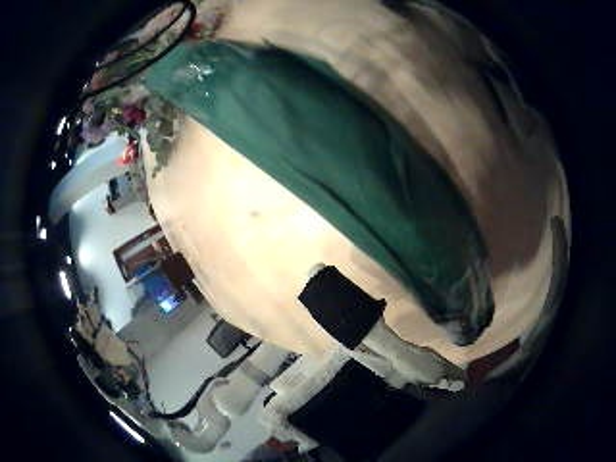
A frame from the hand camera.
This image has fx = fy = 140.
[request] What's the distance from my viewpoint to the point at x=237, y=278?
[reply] Around 18.3 cm.
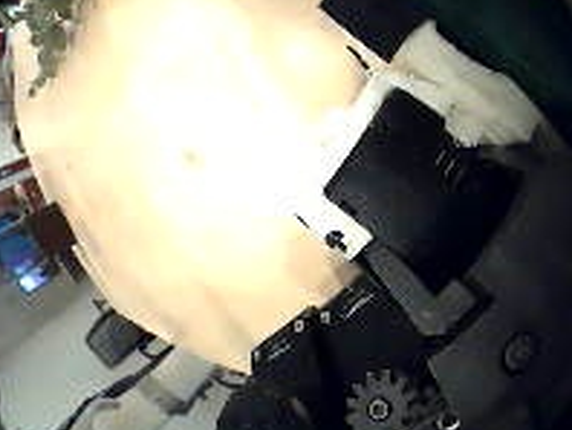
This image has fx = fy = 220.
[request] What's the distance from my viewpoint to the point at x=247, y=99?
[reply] Around 7.2 cm.
